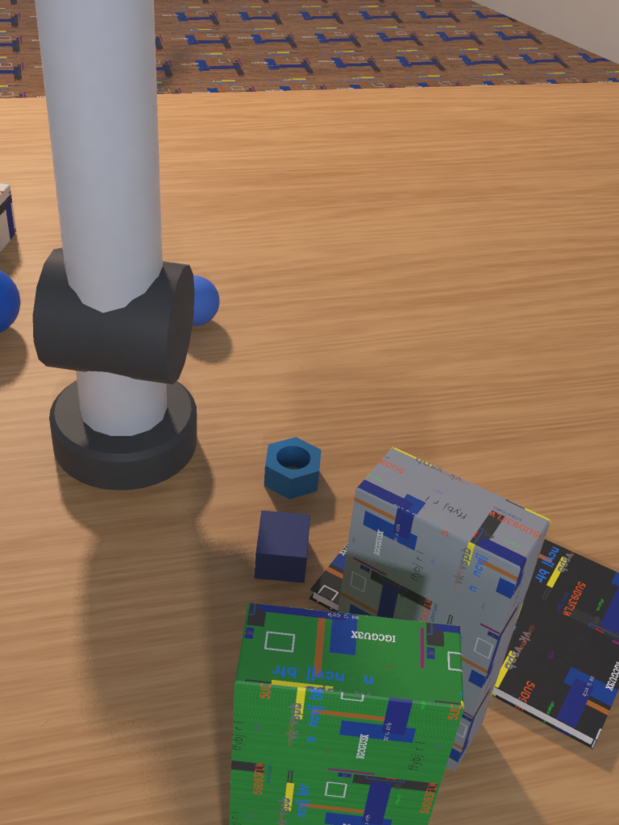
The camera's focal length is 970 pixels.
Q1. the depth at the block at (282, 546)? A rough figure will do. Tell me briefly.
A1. It's about 620 mm away.

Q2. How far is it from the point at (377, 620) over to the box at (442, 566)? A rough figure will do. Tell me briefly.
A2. They're about 66 mm apart.

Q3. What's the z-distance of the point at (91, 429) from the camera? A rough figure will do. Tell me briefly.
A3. Depth: 676 mm.

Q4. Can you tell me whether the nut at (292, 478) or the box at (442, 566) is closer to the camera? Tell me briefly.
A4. The box is nearer the lens.

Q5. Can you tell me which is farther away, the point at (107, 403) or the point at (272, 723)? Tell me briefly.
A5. I'd go with the point at (107, 403).

